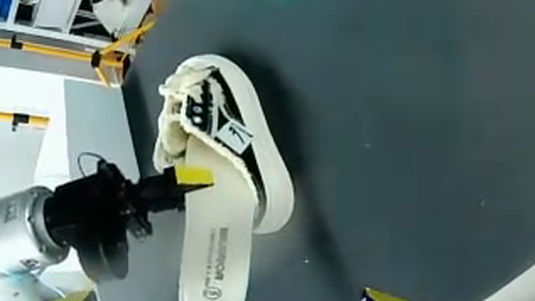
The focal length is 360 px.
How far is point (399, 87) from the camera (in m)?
0.283
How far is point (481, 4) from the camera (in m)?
0.217
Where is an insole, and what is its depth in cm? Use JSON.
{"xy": [215, 269], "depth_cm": 32.5}
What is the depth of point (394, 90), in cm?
28.6
